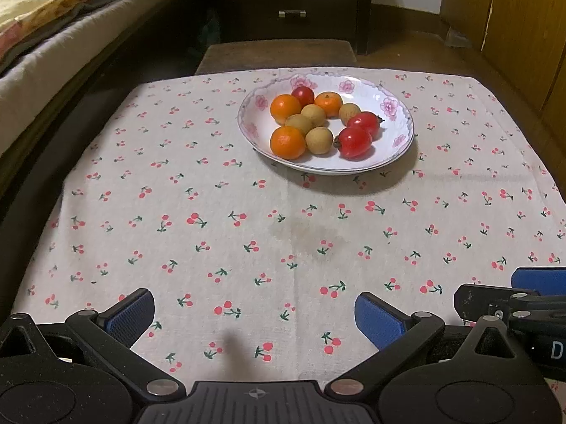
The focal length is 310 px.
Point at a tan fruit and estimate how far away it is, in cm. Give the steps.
Position in the image: (319, 139)
Edge pixels: (305, 140), (332, 140)
Size in the image = 332 - 305 = 27 px
Physical size ≈ 2.7 cm
Distance from the camera = focal length × physical size / size in the image = 310 × 2.7 / 27 = 31.0 cm
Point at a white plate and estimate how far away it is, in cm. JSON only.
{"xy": [256, 122], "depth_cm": 33.1}
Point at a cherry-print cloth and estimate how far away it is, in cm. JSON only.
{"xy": [256, 256], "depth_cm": 25.2}
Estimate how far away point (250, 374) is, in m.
0.197
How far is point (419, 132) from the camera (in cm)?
32.8
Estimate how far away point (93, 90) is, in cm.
36.8
